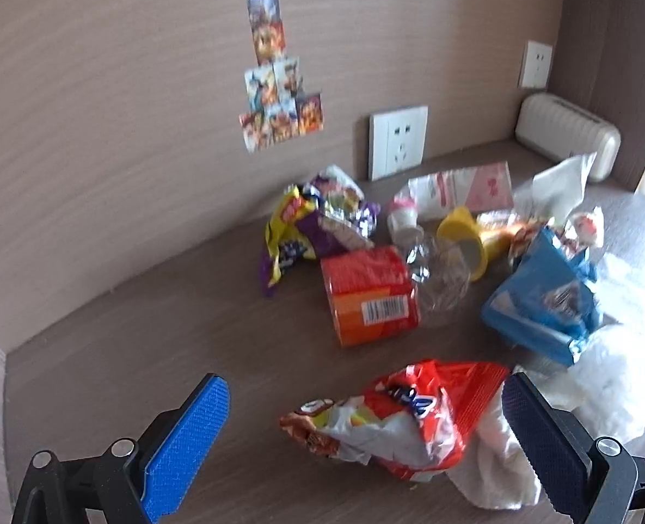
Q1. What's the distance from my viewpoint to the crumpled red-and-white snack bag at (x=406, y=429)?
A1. ~13.0 cm

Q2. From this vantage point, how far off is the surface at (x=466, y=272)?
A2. ~22.0 cm

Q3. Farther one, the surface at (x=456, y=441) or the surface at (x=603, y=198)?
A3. the surface at (x=603, y=198)

